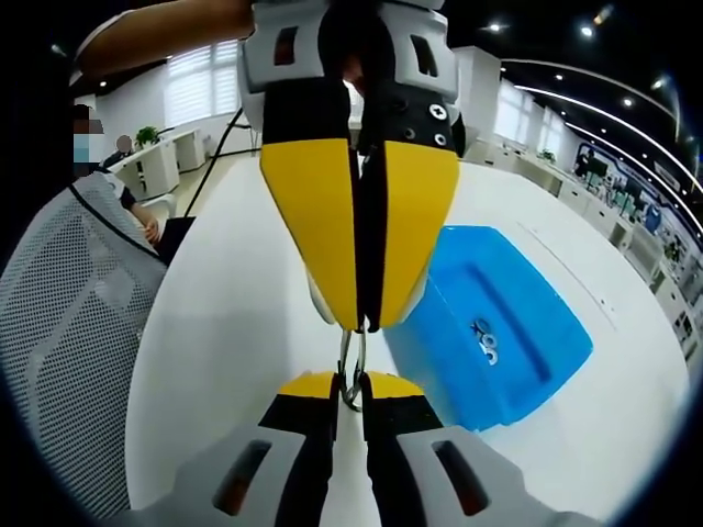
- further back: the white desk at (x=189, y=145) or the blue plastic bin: The white desk
